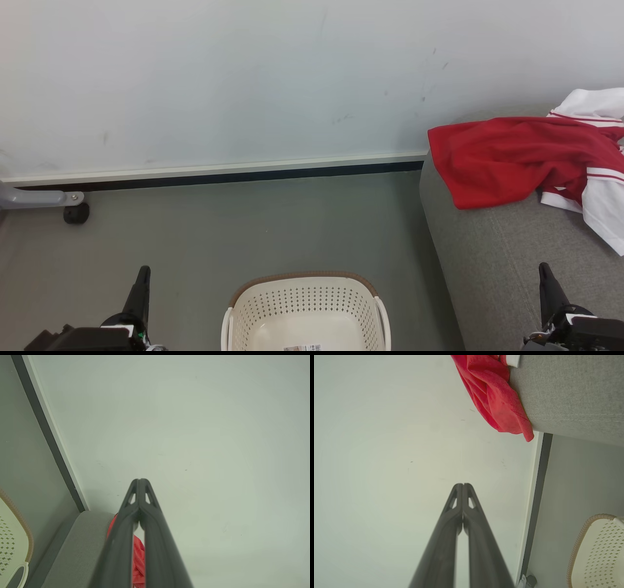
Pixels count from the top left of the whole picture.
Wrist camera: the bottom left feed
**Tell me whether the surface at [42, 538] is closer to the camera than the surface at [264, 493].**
yes

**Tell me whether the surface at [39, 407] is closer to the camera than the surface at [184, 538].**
yes

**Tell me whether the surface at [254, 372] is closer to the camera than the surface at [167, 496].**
yes

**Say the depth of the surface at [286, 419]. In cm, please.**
59.9

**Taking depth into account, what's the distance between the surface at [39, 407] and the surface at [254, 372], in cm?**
74.7

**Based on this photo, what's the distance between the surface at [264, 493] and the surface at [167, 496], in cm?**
42.1

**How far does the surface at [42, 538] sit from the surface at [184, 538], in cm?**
69.8

